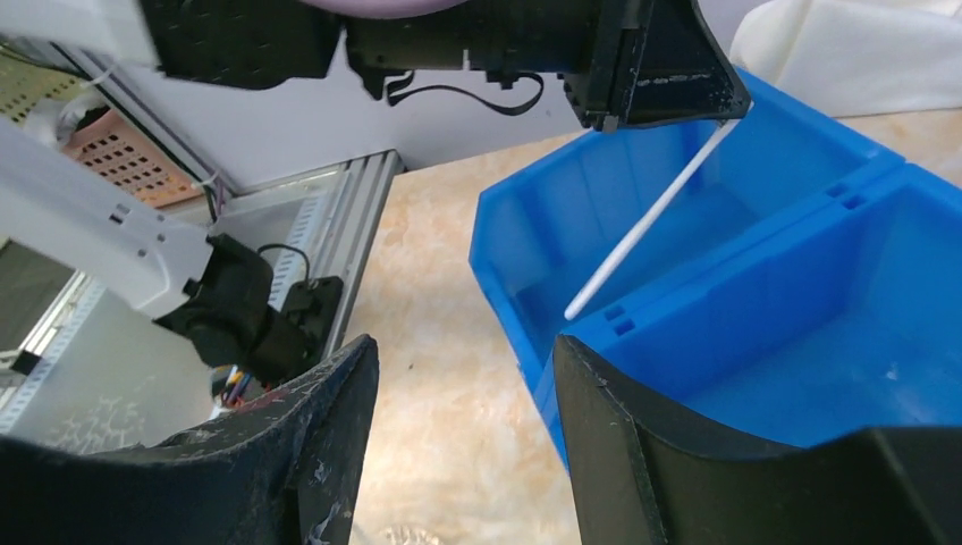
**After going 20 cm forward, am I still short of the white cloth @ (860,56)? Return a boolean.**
True

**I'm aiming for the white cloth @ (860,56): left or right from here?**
Right.

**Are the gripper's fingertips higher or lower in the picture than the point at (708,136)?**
Lower.

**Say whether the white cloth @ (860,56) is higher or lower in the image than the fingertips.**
Higher.

